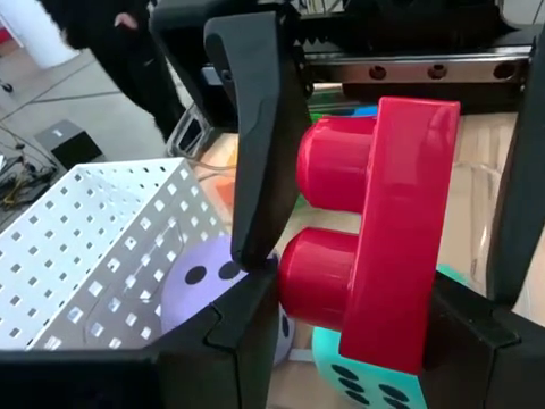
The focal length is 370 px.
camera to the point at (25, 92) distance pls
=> 509.5 centimetres
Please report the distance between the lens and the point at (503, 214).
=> 7.4 centimetres
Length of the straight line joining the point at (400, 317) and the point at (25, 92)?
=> 614.9 centimetres
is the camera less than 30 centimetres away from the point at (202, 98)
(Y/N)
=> Y
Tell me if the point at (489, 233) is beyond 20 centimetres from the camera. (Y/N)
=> Y
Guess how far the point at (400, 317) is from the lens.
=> 8.0 centimetres
